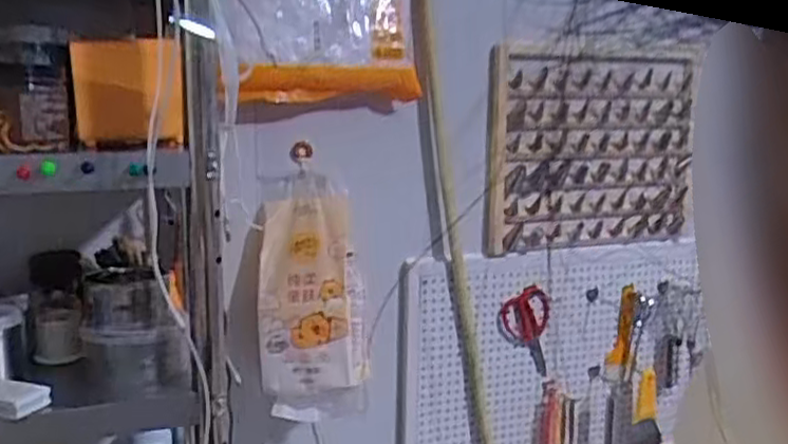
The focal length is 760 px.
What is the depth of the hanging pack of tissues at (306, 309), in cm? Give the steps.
Opposite edges: (301, 164), (316, 422)
Real span ≈ 35.8 cm
Span in the image = √((316 − 301)² + (422 − 164)²) = 258 px
Distance from the camera = focal length × real span / span in the image = 760 × 35.8 / 258 = 105.5 cm
